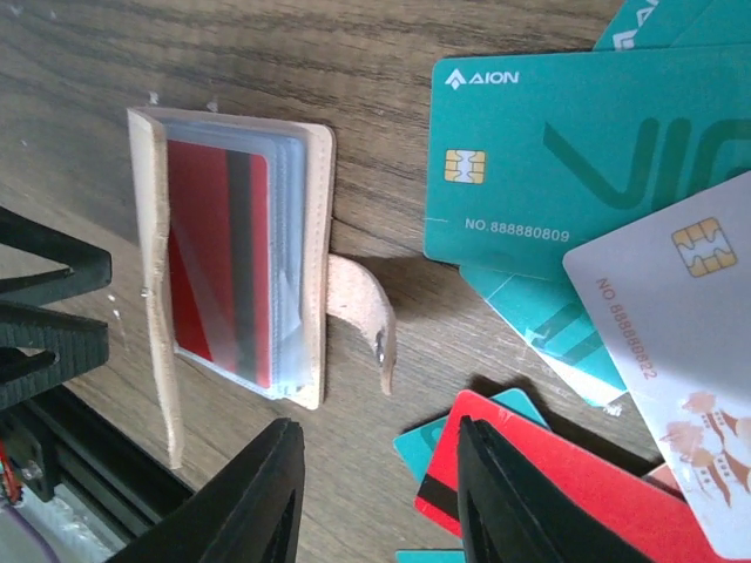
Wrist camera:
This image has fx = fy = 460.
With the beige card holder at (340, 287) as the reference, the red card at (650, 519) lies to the right in the picture.
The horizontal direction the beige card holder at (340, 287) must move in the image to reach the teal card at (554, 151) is right.
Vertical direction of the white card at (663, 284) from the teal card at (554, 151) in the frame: down
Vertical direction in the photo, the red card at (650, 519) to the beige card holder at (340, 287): up.
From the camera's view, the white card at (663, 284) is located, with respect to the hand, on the right.
